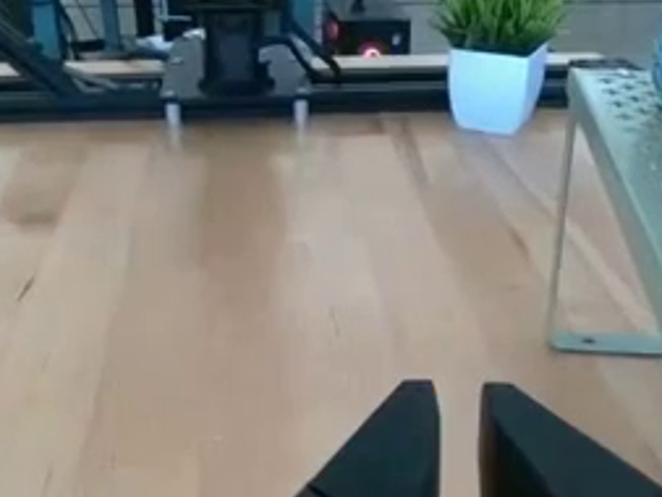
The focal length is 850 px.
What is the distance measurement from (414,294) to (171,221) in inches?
6.96

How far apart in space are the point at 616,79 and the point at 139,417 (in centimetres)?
25.1

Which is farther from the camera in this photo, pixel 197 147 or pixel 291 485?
pixel 197 147

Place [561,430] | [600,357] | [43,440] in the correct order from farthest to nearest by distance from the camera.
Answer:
1. [600,357]
2. [43,440]
3. [561,430]

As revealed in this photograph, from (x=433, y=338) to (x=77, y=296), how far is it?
19.4 cm

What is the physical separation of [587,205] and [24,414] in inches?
14.89

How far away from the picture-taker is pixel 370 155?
2.147 feet

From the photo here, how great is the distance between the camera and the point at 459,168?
631 mm

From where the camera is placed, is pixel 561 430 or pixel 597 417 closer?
pixel 561 430

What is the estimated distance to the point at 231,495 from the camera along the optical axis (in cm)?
32.8

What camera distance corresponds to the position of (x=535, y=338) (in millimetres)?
424

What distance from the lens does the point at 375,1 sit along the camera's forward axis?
2963 millimetres

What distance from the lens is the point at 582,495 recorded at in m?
0.072

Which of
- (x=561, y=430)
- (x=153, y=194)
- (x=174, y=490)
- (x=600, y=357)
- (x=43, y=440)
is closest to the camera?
(x=561, y=430)

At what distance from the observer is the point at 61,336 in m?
0.433

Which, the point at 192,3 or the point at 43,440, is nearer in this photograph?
the point at 43,440

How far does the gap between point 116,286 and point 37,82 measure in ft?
1.048

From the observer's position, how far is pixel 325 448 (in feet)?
1.155

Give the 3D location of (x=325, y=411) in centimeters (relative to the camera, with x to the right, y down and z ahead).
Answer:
(-0.2, 7.2, 37.4)

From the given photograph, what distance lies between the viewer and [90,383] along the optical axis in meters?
0.395

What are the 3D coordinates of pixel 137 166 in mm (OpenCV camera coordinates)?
(-141, -60, 639)

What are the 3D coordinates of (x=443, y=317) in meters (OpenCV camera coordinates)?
(0.060, 0.036, 0.444)

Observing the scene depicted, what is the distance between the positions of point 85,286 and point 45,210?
0.372ft
